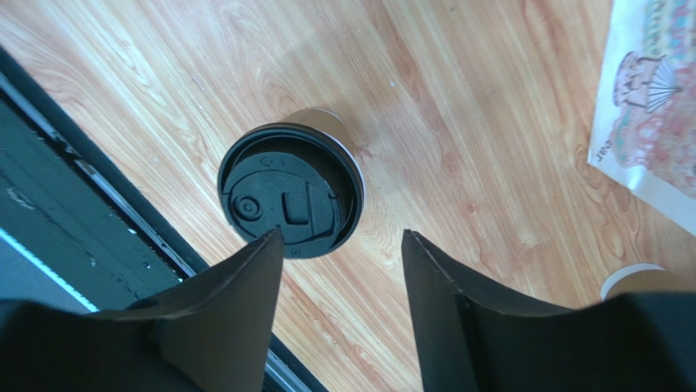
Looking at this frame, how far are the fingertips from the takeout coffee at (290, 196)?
The distance from the fingertips to the takeout coffee at (290, 196) is 59 mm.
